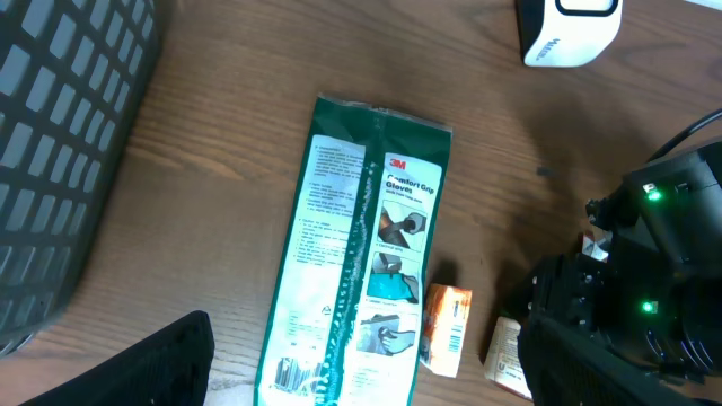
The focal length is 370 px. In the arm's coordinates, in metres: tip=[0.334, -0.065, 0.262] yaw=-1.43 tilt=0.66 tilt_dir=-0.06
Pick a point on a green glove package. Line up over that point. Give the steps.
Green glove package: pixel (340, 353)
Spot straight below the gripper: (321, 290)
Offset right in the picture: about 0.018 m
Offset up in the picture: about -0.052 m
Picture right, in the arm's axes = (cos(yaw), sin(yaw)) = (cos(-1.43), sin(-1.43)) = (0.140, -0.990)
Picture up, in the arm's axes = (-sin(yaw), cos(yaw)) = (0.990, 0.140)
Move = offset right * picture right + offset up * picture up = 0.018 * (0.140, -0.990) + (-0.052) * (0.990, 0.140) = (-0.049, -0.025) m
Target = tip + move = (0.334, -0.065) + (-0.049, -0.025) = (0.285, -0.090) m
Distance to move = sqrt((-0.049)^2 + (-0.025)^2) = 0.055 m
Lined up to begin with (within 0.02 m)? 0.055 >= 0.02, so no
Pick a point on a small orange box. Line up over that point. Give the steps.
Small orange box: pixel (447, 298)
Spot straight below the gripper: (321, 290)
Offset right in the picture: about 0.110 m
Offset up in the picture: about -0.006 m
Picture right, in the arm's axes = (cos(yaw), sin(yaw)) = (cos(-1.43), sin(-1.43)) = (0.140, -0.990)
Picture up, in the arm's axes = (-sin(yaw), cos(yaw)) = (0.990, 0.140)
Move = offset right * picture right + offset up * picture up = 0.110 * (0.140, -0.990) + (-0.006) * (0.990, 0.140) = (0.009, -0.110) m
Target = tip + move = (0.334, -0.065) + (0.009, -0.110) = (0.343, -0.175) m
Distance to move = sqrt(0.009^2 + (-0.110)^2) = 0.110 m
Lined up to begin with (within 0.02 m)? 0.110 >= 0.02, so no
